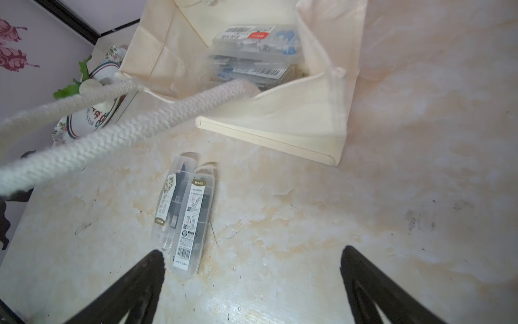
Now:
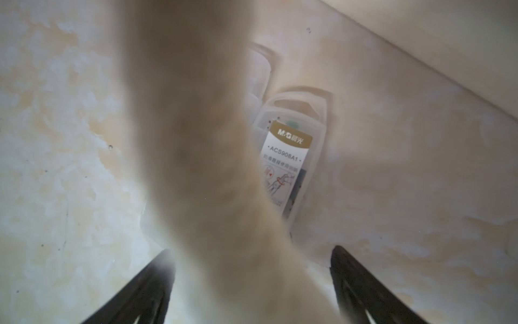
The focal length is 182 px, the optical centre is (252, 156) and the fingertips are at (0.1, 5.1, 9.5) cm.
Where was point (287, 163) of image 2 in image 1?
[198, 193]
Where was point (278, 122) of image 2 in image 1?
[194, 179]
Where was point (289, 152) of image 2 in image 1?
[198, 189]
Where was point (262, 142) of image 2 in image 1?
[190, 188]
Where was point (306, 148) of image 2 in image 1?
[204, 185]
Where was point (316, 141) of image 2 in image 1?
[210, 182]
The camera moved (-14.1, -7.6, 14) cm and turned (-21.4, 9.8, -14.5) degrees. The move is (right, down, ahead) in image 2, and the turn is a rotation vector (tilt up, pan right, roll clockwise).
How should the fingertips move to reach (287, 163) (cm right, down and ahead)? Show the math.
Match in image 1: (198, 193)
Lens distortion: small
With the camera's turn undone = (198, 193) rotated by (21.4, -9.8, 14.5) degrees = (162, 105)
Parallax in x = 162 − 287 = -125 px
Pixels from centre = 162 − 252 = -90 px
Depth = (focal length × move right − pixels from centre × move ahead) ÷ parallax = (182 × (-14.1) − (-90) × 14) ÷ (-125) = (-2566.2 − (-1260)) ÷ (-125) = -1306.2 ÷ (-125) = 10.4 cm
Right of the camera = (x − centre x) × depth ÷ focal length = (287 − 252) × 10.4 ÷ 182 = 2.0 cm
Down from the camera = (y − centre y) × depth ÷ focal length = (163 − 156) × 10.4 ÷ 182 = 0.4 cm
Offset = (right, down, depth) − fingertips = (2.0, 0.4, 10.4) − (0.1, 5.1, 9.5) = (1.9, -4.7, 0.9) cm
Between the fingers? no
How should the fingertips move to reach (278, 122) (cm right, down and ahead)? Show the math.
Match in image 1: (194, 179)
Lens distortion: small
With the camera's turn undone = (194, 179) rotated by (21.4, -9.8, 14.5) degrees = (159, 88)
Parallax in x = 159 − 278 = -119 px
Pixels from centre = 159 − 252 = -93 px
Depth = (focal length × move right − pixels from centre × move ahead) ÷ parallax = (182 × (-14.1) − (-93) × 14) ÷ (-119) = (-2566.2 − (-1302)) ÷ (-119) = -1264.2 ÷ (-119) = 10.6 cm
Right of the camera ≈ 1.5 cm
Down from the camera ≈ -1.8 cm
Offset = (right, down, depth) − fingertips = (1.5, -1.8, 10.6) − (0.1, 5.1, 9.5) = (1.4, -6.9, 1.1) cm
Between the fingers? no
